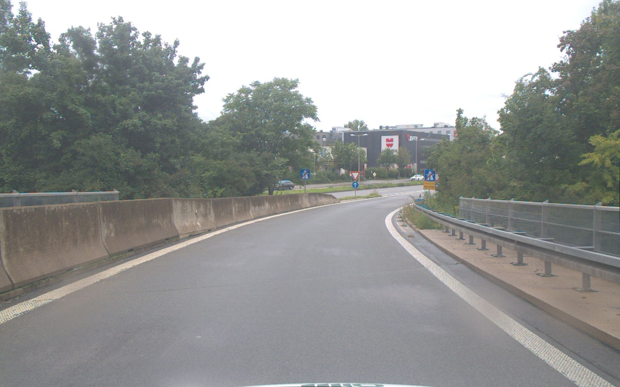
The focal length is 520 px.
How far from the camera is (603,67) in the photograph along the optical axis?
602 inches

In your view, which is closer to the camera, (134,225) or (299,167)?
(134,225)

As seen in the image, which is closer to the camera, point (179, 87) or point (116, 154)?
point (116, 154)

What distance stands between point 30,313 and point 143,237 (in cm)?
543

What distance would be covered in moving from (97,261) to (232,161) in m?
23.1

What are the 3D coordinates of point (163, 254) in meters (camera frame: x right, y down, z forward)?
(-3.23, 1.32, 11.11)

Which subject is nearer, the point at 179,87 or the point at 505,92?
the point at 505,92

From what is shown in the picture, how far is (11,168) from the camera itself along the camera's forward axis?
17.1 meters

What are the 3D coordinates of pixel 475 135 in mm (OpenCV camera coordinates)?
(11280, -3672, 36764)

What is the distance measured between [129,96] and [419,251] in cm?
991

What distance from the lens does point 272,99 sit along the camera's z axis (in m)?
38.4

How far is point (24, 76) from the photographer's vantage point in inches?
711

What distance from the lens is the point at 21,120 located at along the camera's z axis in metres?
17.0

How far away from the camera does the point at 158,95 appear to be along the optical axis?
1817 cm

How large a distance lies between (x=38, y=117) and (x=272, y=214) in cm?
1243

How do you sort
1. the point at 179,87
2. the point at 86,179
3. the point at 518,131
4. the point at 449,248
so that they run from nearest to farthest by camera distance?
the point at 449,248, the point at 86,179, the point at 518,131, the point at 179,87

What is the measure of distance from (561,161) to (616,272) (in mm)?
9729

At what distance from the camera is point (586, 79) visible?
1827cm

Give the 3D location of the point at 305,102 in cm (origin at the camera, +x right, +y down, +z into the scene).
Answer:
(-70, -650, 4051)

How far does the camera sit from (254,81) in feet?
134

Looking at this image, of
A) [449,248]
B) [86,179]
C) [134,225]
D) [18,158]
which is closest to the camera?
[134,225]

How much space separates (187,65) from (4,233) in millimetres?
13946

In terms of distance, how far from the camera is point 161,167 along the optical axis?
54.6 ft
